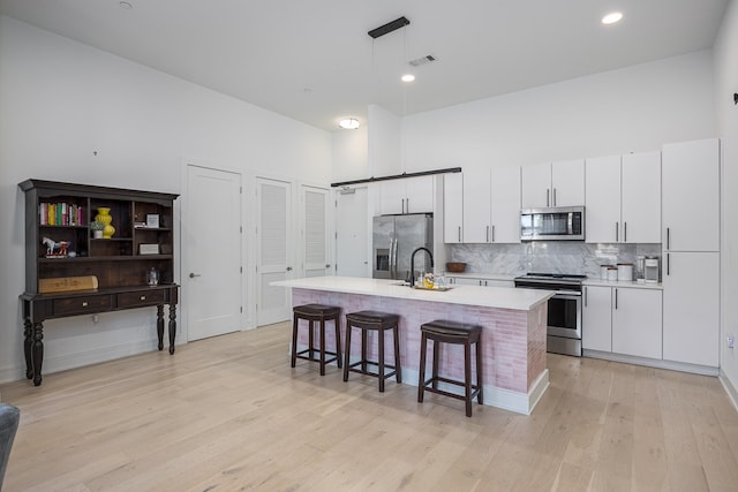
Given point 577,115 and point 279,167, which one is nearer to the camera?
point 577,115

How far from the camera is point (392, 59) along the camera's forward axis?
4598mm

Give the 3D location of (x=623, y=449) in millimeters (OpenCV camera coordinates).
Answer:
(1603, 1287, 2512)

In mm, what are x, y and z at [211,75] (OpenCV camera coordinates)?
(-1984, -2151, 5020)

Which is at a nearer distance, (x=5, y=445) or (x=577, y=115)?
(x=5, y=445)

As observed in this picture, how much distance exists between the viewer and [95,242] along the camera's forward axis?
14.2ft

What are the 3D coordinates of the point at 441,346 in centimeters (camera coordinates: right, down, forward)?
(63, 88, 350)

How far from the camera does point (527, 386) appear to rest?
3061 mm

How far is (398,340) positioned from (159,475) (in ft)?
6.79

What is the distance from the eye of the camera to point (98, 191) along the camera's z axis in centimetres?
407

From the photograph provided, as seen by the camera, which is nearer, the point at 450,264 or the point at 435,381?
the point at 435,381

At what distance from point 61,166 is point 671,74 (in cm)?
674

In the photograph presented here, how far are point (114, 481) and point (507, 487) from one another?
2.16 meters

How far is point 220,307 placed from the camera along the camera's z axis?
564 centimetres

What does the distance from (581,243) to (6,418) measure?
5424 millimetres

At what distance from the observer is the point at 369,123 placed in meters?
6.07

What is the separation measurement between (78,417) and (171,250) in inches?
83.5

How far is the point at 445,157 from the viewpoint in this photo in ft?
20.4

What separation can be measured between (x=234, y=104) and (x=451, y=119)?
3254 mm

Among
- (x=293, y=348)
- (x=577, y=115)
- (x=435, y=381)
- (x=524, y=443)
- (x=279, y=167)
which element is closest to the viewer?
(x=524, y=443)

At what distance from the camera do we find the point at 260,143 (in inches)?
242

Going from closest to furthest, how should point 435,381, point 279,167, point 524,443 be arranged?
point 524,443
point 435,381
point 279,167

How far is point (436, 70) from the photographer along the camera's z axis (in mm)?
4906
